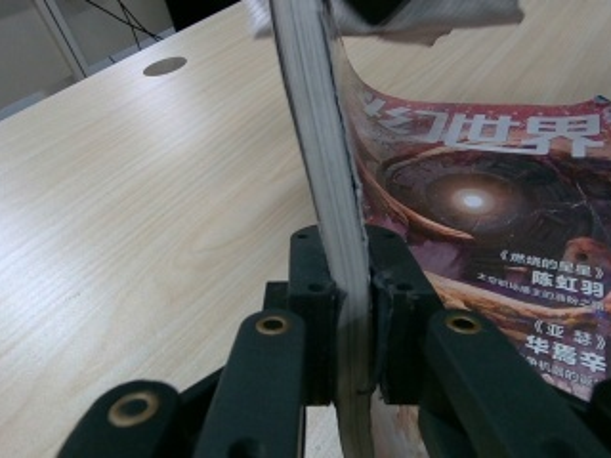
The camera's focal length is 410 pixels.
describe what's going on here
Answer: A dark gripper is pinching the pages of a magazine with a reddish cover and Chinese text, over a light wood-grain table. Something whitish-grey is partly visible at the top edge, and there's a round disc set in the tabletop toward the upper left.
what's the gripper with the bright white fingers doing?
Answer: The fingers are actually black or very dark, and they're pinching a thick set of pages.
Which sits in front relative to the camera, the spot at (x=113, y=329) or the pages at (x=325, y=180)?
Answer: Measured from the camera, the closer of the spot at (x=113, y=329) and the pages at (x=325, y=180) is the pages at (x=325, y=180).
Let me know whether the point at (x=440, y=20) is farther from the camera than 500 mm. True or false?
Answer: false
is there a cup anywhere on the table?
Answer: No, there's no cup in view.
